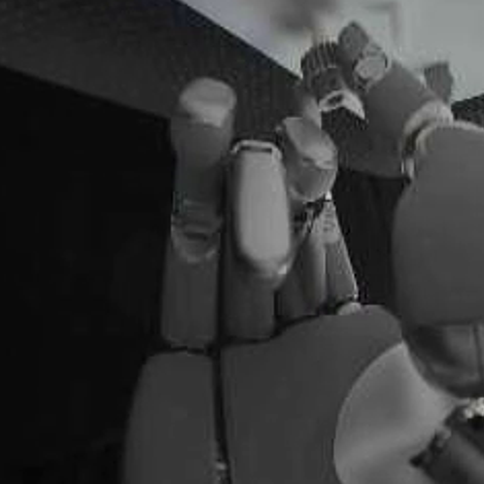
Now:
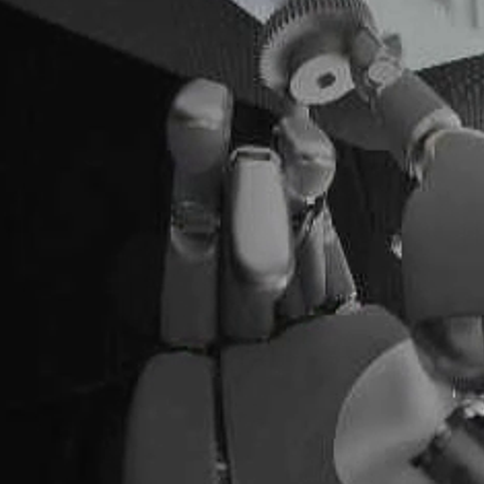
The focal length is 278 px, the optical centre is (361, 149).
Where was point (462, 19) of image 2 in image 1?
out of view
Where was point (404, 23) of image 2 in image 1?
[459, 49]
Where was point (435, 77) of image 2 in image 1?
[480, 104]
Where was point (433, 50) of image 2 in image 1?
out of view
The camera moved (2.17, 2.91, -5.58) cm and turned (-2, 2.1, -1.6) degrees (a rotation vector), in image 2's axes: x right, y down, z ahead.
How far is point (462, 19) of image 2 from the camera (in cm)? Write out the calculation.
Match in image 1: out of view, so can't triangulate
Estimated depth: about 22.3 cm
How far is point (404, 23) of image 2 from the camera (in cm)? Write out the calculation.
Match in image 1: (459, 49)
Lens distortion: too large to triangulate
Estimated depth: about 22.6 cm
